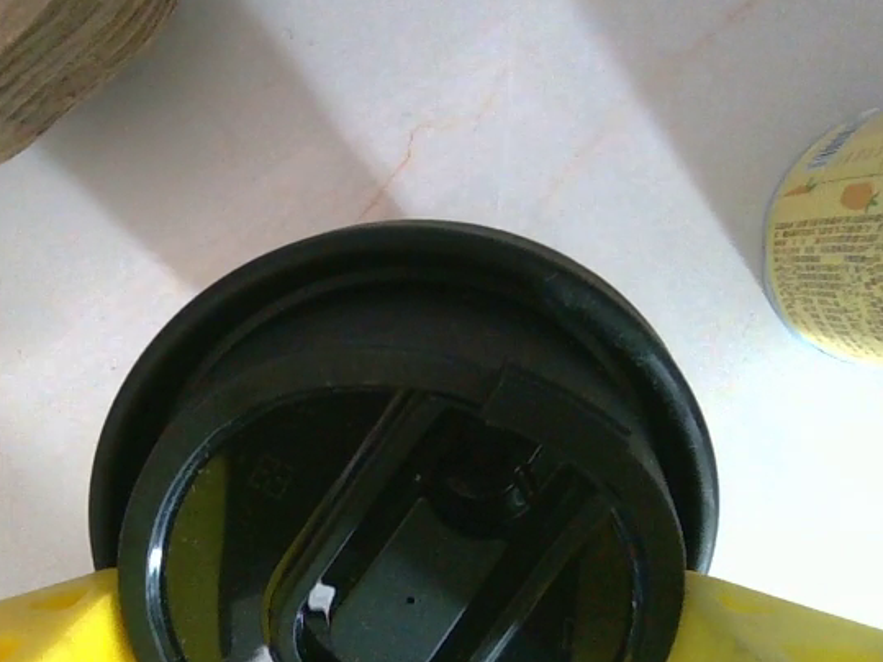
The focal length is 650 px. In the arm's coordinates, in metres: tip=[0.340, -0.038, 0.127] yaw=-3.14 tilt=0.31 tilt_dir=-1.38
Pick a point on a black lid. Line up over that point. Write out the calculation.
Black lid: pixel (403, 505)
Where the gripper would land: (401, 603)
Error right in the picture: about 0.000 m
Error up in the picture: about 0.018 m
Picture right, in the arm's axes = (cos(yaw), sin(yaw)) = (cos(-3.14), sin(-3.14)) = (-1.000, -0.002)
Picture up, in the arm's axes = (-sin(yaw), cos(yaw)) = (0.002, -1.000)
Move = error right * picture right + error up * picture up = 0.000 * (-1.000, -0.002) + 0.018 * (0.002, -1.000) = (0.000, -0.018) m
New position = tip + move = (0.340, -0.038) + (0.000, -0.018) = (0.340, -0.056) m
Length of the move = sqrt(0.000^2 + (-0.018)^2) = 0.018 m
Lined up before moving (within 0.02 m)? 0.018 < 0.02, so yes
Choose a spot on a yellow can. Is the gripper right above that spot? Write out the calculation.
Yellow can: pixel (854, 243)
Where the gripper would land: (401, 603)
Error right in the picture: about 0.100 m
Error up in the picture: about 0.056 m
Picture right, in the arm's axes = (cos(yaw), sin(yaw)) = (cos(-3.14), sin(-3.14)) = (-1.000, -0.002)
Picture up, in the arm's axes = (-sin(yaw), cos(yaw)) = (0.002, -1.000)
Move = error right * picture right + error up * picture up = 0.100 * (-1.000, -0.002) + 0.056 * (0.002, -1.000) = (-0.100, -0.056) m
New position = tip + move = (0.340, -0.038) + (-0.100, -0.056) = (0.240, -0.094) m
Length of the move = sqrt((-0.100)^2 + (-0.056)^2) = 0.115 m
Lined up (within 0.02 m)? 0.115 >= 0.02, so no
